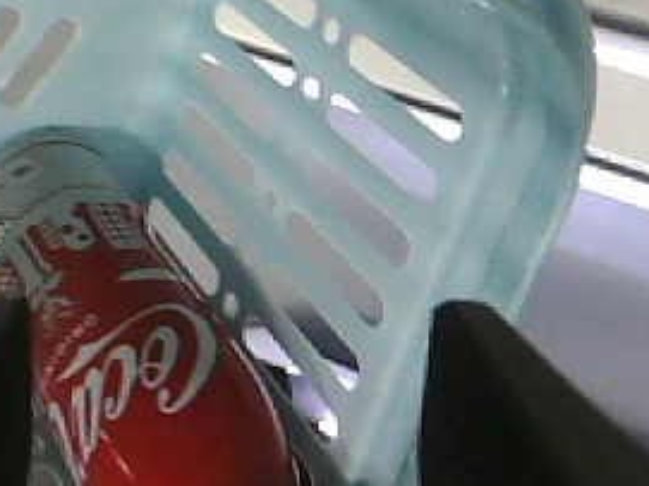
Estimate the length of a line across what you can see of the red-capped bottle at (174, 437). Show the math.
True size ≈ 4.5 cm
Edge pixels: (79, 485), (263, 393)
Apparent size = sqrt((263 - 79)^2 + (485 - 393)^2) = 206 px
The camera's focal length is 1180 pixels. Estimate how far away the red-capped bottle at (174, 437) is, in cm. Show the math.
Distance from the camera = focal length * true size / apparent size = 1180 * 4.5 / 206 = 25.8 cm
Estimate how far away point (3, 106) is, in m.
0.351
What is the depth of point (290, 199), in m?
0.319
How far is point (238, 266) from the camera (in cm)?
34.9
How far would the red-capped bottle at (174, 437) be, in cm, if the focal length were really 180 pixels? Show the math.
Distance from the camera = focal length * true size / apparent size = 180 * 4.5 / 206 = 3.9 cm
